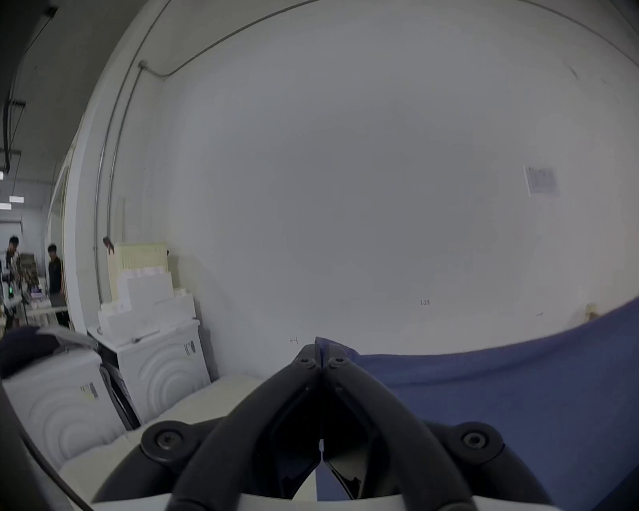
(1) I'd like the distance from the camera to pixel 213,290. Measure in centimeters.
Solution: 133
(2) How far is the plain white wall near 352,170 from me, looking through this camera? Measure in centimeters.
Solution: 100
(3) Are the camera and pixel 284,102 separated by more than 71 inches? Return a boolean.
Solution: False
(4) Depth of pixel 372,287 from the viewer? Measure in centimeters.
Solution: 99
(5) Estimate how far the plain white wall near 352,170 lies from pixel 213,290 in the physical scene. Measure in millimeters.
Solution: 1097
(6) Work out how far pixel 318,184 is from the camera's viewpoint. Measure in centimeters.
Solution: 106
